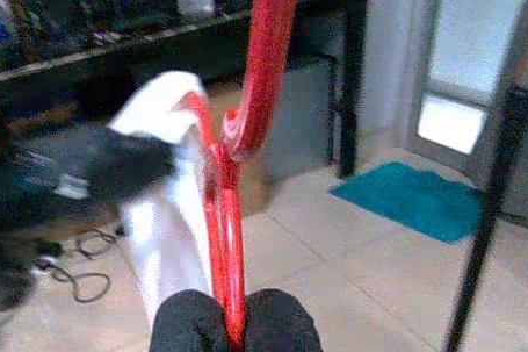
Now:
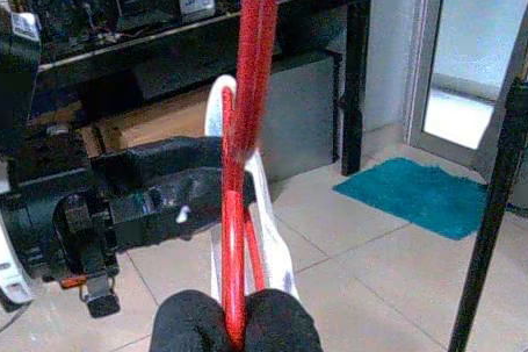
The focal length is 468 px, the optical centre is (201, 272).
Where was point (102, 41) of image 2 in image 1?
[100, 41]
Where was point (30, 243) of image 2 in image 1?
moved
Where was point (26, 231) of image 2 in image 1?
moved
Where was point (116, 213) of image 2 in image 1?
moved
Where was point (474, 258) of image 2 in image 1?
[469, 262]
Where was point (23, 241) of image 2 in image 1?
moved
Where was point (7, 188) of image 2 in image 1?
moved
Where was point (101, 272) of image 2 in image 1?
moved
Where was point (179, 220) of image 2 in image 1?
moved
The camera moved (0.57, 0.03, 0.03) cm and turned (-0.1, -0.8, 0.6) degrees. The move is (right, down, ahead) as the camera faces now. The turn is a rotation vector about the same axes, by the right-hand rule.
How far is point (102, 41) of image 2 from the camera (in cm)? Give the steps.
Match in image 1: (100, 41)
Lens distortion: small
Corrected for the turn = (100, 41) rotated by (0.1, 0.8, -0.6) degrees = (104, 42)
Disparity in x = 104 - 102 = 2 px, too small to triangulate
Estimated depth ~ 118.9 cm
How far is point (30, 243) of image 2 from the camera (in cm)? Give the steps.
Match in image 1: it moved, so can't triangulate
Estimated depth ~ 17.9 cm
